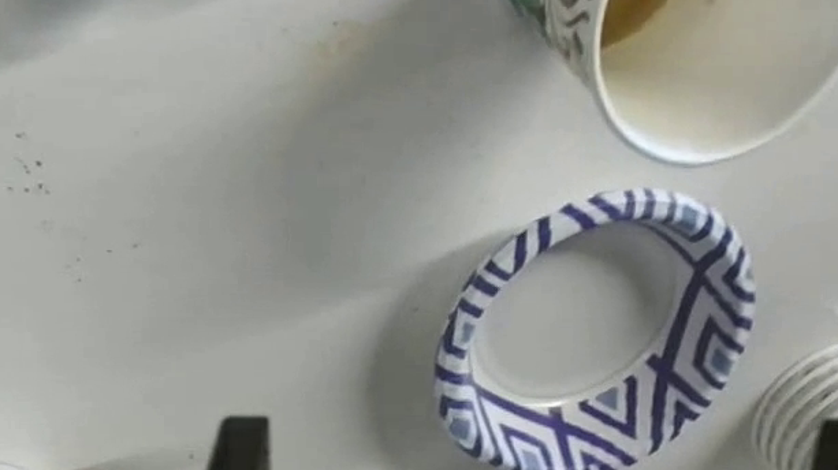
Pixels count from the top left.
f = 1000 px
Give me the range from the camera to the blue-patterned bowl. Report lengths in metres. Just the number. 0.472
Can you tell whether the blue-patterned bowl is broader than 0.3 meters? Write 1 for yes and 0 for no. 0
